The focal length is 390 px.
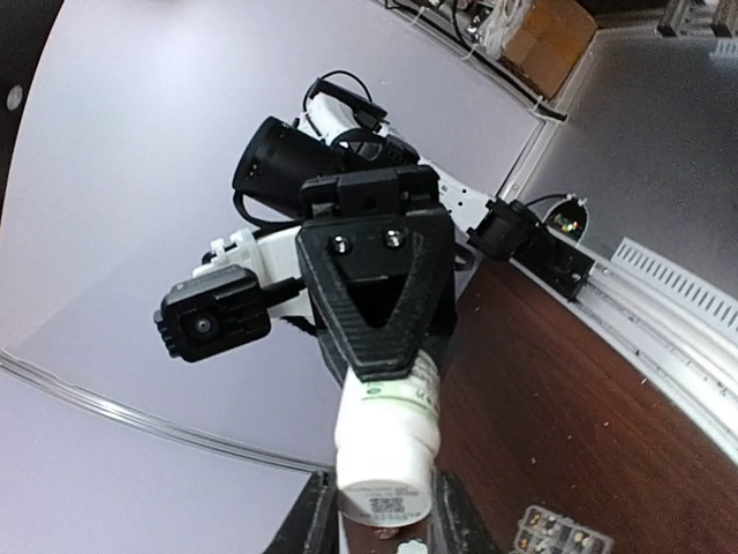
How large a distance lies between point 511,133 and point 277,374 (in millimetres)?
709

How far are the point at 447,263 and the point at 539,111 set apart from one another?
687mm

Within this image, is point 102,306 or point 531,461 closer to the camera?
point 531,461

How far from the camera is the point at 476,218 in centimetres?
50.7

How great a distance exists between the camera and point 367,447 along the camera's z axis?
8.7cm

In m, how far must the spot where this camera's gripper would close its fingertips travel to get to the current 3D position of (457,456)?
0.56

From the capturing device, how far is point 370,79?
60.1 cm

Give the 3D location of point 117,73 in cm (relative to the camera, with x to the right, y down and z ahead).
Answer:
(-45.2, -36.8, 49.1)

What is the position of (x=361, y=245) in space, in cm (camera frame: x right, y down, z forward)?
(-0.7, -1.7, 15.1)

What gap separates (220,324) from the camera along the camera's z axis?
0.17 meters

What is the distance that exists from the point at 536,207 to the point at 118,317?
0.86 m

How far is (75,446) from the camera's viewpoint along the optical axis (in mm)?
641

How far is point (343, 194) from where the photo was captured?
0.532 ft

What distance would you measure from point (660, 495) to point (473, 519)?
39.2 centimetres

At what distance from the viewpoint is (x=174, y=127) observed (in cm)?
56.4

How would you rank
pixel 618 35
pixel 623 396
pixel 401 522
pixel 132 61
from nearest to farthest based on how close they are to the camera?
1. pixel 401 522
2. pixel 623 396
3. pixel 132 61
4. pixel 618 35

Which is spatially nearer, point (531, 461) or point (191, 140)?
point (531, 461)

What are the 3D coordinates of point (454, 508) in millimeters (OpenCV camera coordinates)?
(16, 47, 73)

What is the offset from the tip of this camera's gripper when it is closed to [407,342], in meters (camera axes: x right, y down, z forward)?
(0.007, -0.037, 0.017)

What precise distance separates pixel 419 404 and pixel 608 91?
27.88 inches

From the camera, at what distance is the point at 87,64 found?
0.47 m

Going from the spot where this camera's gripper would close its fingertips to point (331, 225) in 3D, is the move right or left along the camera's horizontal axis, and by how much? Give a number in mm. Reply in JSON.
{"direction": "left", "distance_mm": 21}

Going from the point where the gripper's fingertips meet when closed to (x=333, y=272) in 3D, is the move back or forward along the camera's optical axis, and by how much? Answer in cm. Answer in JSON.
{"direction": "forward", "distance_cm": 4.4}

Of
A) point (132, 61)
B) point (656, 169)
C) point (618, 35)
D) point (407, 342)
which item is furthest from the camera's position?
point (618, 35)

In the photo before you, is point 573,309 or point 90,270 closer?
point 573,309

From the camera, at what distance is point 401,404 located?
0.318ft

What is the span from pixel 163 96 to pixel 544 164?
69.2 centimetres
